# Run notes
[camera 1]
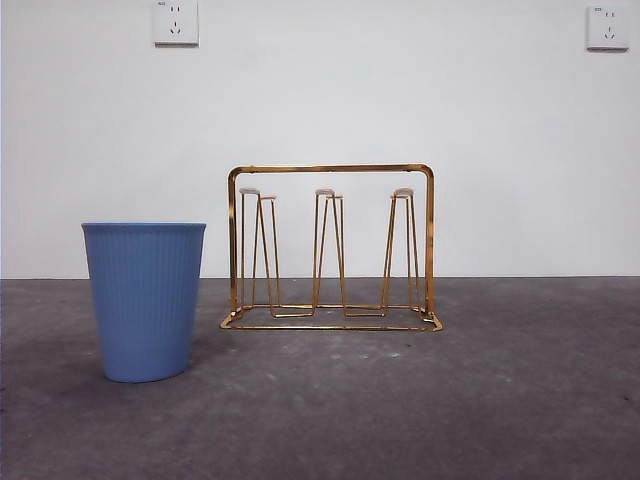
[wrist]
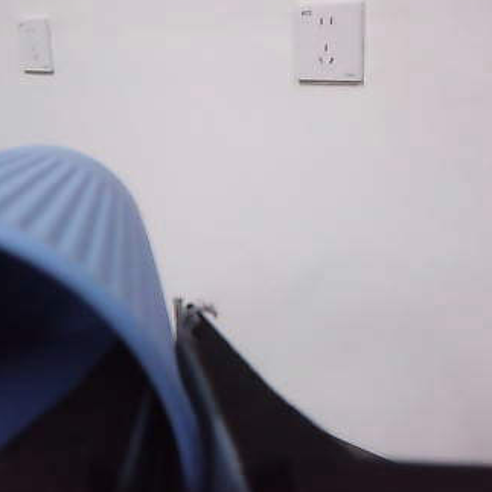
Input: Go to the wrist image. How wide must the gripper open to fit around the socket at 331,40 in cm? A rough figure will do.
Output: 8 centimeters
